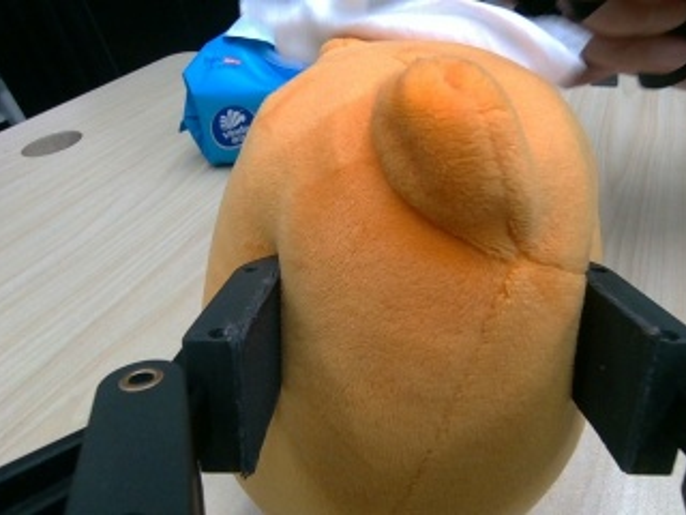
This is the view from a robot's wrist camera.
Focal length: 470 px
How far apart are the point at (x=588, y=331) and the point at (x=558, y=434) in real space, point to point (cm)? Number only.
2.1
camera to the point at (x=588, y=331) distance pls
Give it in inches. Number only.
3.1
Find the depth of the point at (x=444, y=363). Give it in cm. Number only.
7.4
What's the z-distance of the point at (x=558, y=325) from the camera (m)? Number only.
0.077
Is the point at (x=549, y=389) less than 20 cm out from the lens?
Yep.
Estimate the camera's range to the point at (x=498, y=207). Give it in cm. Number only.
7.2
